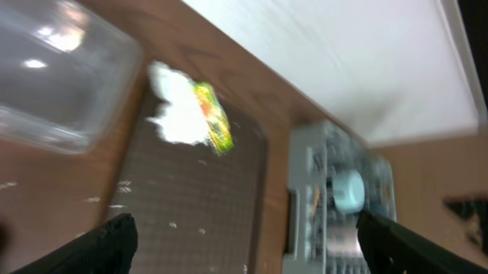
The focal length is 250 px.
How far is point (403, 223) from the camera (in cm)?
85.2
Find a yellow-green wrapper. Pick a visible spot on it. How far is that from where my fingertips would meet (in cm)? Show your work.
Where the fingertips would meet: pixel (243, 224), depth ≈ 9.5 cm
Yellow-green wrapper: pixel (213, 120), depth ≈ 47.7 cm
Forward = object depth − fingertip depth = 47.7 − 9.5 = 38.2 cm
Right of the fingertips ≈ -6.0 cm
Down from the fingertips ≈ -6.6 cm
Straight-line distance = √(forward² + right² + down²) = √(38.2² + (-6.0)² + (-6.6)²) = 39.2 cm
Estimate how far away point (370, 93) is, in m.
0.721
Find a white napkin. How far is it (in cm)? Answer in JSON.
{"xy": [177, 114], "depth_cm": 42.9}
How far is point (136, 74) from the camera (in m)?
0.397
